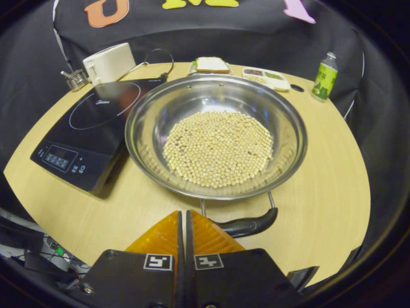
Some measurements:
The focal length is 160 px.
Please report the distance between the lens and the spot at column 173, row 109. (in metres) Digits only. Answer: 0.281
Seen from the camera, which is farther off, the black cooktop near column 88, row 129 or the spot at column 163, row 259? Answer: black cooktop near column 88, row 129
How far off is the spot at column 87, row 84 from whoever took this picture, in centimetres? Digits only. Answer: 48.8
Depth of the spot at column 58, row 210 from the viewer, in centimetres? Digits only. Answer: 16.5
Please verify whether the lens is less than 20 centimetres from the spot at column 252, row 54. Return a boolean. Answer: False
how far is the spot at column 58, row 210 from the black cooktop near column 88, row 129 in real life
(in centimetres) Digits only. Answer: 18.8
